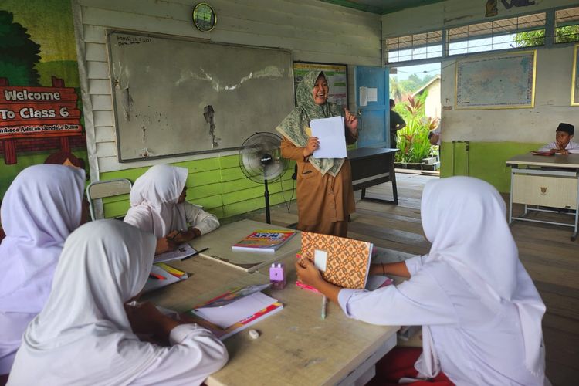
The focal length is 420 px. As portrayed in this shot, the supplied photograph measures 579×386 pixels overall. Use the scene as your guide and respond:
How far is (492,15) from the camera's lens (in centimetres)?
577

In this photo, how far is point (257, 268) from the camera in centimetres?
182

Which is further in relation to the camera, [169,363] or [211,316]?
[211,316]

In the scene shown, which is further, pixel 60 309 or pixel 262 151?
pixel 262 151

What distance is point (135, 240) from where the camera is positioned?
1152 mm

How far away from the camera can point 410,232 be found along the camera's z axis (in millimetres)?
4516

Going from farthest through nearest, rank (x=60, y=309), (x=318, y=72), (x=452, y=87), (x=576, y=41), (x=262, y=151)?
(x=452, y=87) > (x=576, y=41) > (x=262, y=151) > (x=318, y=72) > (x=60, y=309)

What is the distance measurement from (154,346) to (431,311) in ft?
2.57

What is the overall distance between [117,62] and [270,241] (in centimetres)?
267

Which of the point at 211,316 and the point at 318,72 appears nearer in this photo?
the point at 211,316

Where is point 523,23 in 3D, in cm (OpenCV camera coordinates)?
(311, -225, 558)

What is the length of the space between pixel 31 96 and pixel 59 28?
63cm

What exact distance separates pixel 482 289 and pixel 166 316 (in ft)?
3.12

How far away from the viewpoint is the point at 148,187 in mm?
2354

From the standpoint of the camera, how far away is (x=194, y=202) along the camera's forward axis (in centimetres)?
464

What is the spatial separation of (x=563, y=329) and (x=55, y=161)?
3.88 metres

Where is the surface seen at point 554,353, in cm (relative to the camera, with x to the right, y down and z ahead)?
(144, 87, 227)

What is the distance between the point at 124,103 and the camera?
3926 mm

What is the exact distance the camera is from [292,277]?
1.72 meters

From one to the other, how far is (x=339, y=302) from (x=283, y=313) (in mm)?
189

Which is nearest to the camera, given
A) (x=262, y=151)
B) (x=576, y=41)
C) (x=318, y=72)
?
(x=318, y=72)

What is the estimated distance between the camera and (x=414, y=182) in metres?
7.06

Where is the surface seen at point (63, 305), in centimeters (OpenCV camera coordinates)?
(-54, 27, 101)
